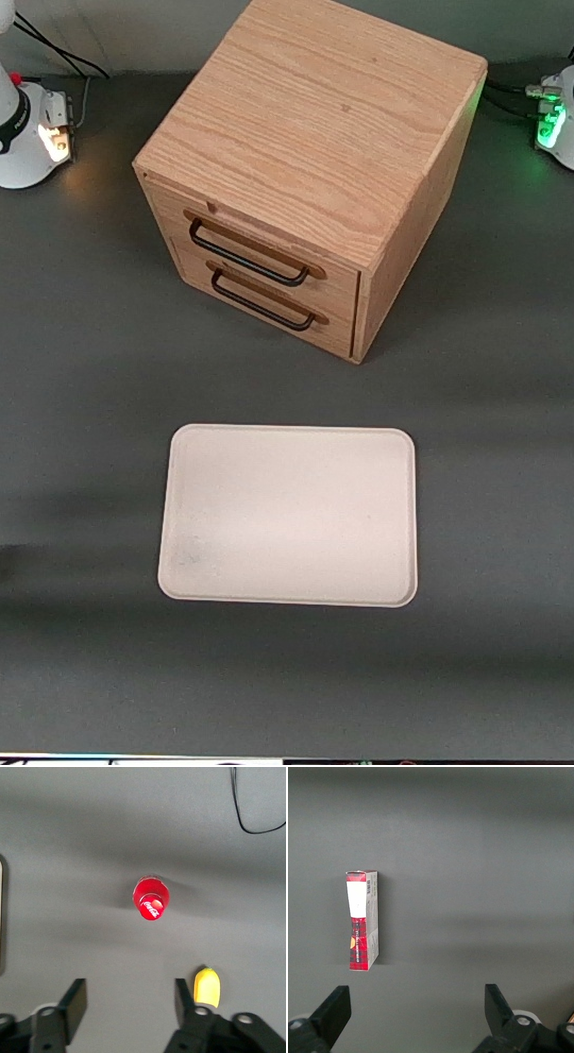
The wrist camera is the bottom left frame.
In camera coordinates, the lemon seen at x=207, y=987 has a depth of 16.3 in.
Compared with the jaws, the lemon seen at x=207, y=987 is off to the right.
